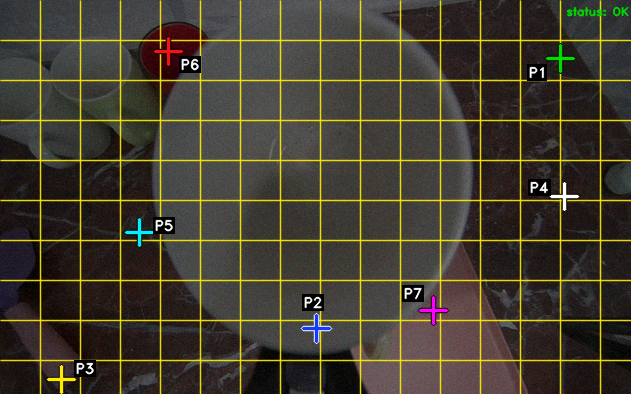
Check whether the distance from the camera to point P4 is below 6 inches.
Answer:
No
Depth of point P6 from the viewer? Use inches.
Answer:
12.2 inches.
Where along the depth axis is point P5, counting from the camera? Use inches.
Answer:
Roughly 12.1 inches from the viewpoint.
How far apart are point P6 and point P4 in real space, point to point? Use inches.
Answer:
I get 26.2 inches.
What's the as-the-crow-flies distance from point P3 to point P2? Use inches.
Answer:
About 14.1 inches.
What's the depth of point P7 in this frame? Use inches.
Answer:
Roughly 12.2 inches.
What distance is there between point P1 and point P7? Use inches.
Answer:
It's about 21.9 inches.
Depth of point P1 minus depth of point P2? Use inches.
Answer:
Estimated 15.4 inches.
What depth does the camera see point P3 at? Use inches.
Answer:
Close to 9.5 inches.
